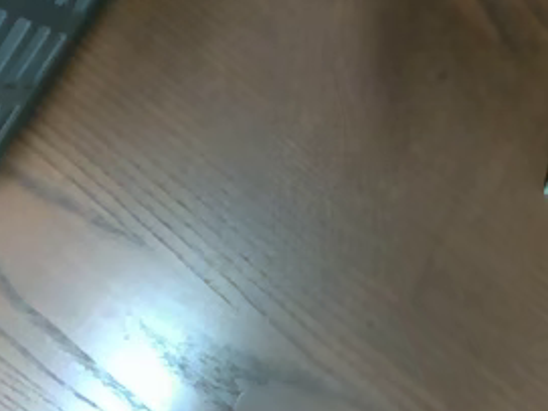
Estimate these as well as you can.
What's the distance from my viewpoint to pixel (174, 183)? 0.329m
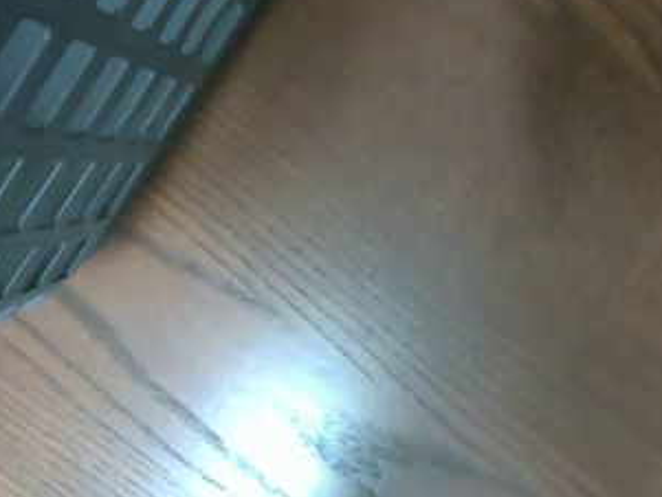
What's the distance from my viewpoint to pixel (31, 339)? 0.361m
